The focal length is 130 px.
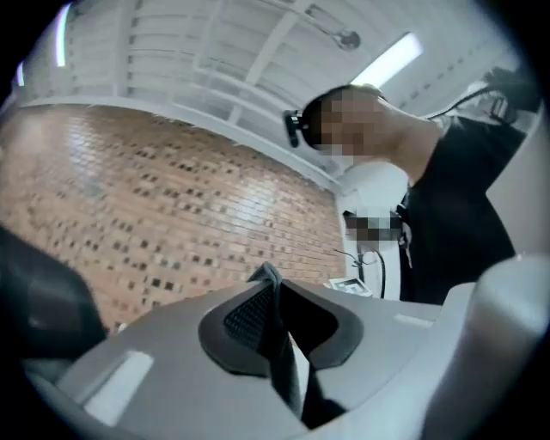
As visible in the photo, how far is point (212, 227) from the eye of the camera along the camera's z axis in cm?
79.3

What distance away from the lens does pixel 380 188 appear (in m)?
1.21

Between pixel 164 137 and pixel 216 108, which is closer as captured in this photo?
pixel 164 137

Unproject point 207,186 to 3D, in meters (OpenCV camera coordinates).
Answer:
(-0.482, -0.228, 0.876)

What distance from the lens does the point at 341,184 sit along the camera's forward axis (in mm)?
1731

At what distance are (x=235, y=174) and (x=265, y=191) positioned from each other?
29.2 cm

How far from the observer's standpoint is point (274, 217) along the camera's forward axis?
42.51 inches

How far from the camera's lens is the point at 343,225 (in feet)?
5.11

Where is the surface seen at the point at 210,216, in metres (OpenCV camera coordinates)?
(-0.421, -0.008, 0.812)

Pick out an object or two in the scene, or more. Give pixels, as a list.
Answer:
- garment [276, 280]

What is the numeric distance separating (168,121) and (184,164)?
2.043ft

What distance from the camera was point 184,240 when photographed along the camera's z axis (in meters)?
0.68

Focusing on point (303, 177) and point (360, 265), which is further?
point (303, 177)

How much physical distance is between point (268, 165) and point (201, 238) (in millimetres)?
957

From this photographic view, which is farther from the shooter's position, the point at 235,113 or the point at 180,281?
the point at 235,113

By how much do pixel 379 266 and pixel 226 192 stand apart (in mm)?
1552

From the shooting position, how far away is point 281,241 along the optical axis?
1027 mm

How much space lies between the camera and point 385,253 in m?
1.02
